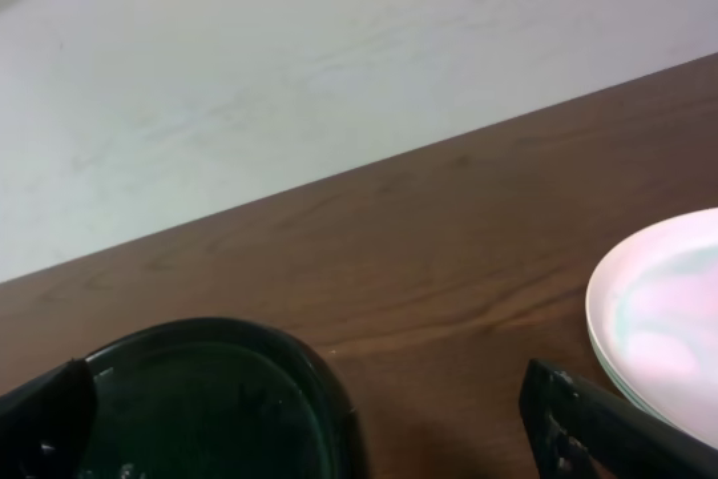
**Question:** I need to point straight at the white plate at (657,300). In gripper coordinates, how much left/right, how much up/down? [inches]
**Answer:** right 8.5 and down 2.8

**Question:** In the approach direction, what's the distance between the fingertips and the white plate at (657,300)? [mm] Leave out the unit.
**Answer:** 149

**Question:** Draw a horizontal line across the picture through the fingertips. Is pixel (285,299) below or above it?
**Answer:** above

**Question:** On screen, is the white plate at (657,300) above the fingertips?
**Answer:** yes

